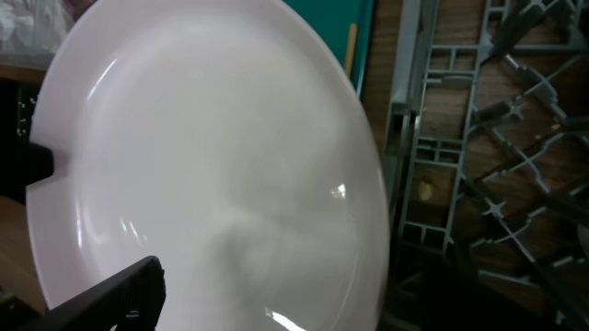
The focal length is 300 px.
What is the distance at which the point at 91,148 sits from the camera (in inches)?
6.04

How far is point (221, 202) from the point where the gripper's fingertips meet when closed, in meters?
0.048

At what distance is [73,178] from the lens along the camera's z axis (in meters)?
0.155

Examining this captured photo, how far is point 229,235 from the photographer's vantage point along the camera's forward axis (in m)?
0.126

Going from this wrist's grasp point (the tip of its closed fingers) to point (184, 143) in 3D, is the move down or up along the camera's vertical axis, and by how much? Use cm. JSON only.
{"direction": "up", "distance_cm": 4.4}

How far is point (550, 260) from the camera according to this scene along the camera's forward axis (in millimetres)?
212

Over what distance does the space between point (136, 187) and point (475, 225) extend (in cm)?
24.7

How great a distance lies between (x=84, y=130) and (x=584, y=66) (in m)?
0.312

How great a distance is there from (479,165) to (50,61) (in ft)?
1.807

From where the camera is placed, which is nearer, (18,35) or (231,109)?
(231,109)

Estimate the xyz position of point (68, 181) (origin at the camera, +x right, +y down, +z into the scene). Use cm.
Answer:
(-11.7, 0.9, 15.5)

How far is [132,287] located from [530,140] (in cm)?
26.9

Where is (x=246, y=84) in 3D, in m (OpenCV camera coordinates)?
(-0.018, -0.031, 0.115)

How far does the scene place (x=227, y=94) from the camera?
0.120 metres

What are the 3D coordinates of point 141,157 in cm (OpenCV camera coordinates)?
(-7.3, -0.3, 14.4)

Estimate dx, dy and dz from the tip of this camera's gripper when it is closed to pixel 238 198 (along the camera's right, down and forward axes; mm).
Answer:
(-22, -21, 28)

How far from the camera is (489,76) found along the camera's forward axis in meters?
0.230

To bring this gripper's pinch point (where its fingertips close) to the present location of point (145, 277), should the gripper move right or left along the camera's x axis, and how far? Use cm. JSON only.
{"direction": "left", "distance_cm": 4.1}

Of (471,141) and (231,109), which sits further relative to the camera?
(471,141)

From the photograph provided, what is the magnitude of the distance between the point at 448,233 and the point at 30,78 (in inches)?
25.33

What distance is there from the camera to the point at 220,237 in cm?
12.8

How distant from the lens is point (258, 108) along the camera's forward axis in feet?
0.375

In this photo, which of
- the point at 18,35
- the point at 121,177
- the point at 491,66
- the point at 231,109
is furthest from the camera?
the point at 18,35

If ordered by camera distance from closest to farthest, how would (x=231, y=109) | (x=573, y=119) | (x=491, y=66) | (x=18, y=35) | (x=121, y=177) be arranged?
(x=231, y=109) → (x=121, y=177) → (x=573, y=119) → (x=491, y=66) → (x=18, y=35)

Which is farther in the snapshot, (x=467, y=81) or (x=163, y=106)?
(x=467, y=81)

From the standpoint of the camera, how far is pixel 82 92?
0.480 feet

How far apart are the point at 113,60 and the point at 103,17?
18mm
